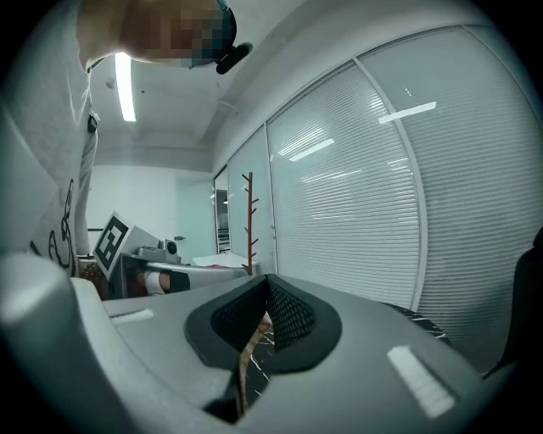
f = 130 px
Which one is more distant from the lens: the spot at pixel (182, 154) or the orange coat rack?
The spot at pixel (182, 154)
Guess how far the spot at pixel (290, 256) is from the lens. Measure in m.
Around 1.11 metres
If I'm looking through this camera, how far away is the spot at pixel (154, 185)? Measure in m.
Around 2.35 metres
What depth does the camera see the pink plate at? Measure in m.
Not in this picture
